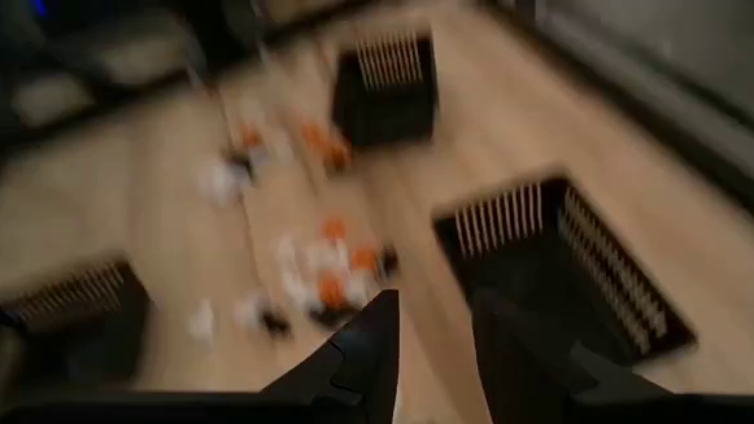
> how much up/down does the arm need to go, in the gripper's frame, to face the basket at x=386, y=97 straight on
I need it in centimeters.
3.1 centimetres up
> The basket at x=386, y=97 sideways from the fingers: how far in centimeters?
2.7 centimetres left
> How far must you still advance to be level with the basket at x=386, y=97 in centimeters?
42.9 centimetres
